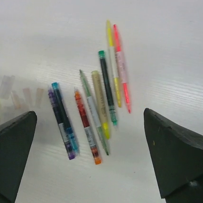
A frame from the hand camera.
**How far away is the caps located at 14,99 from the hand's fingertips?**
about 211 millimetres

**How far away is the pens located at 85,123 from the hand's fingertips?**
about 137 millimetres

